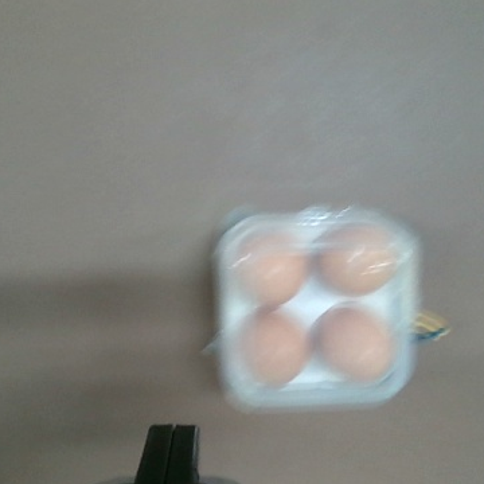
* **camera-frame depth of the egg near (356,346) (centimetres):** 27.8
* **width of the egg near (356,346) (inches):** 1.8
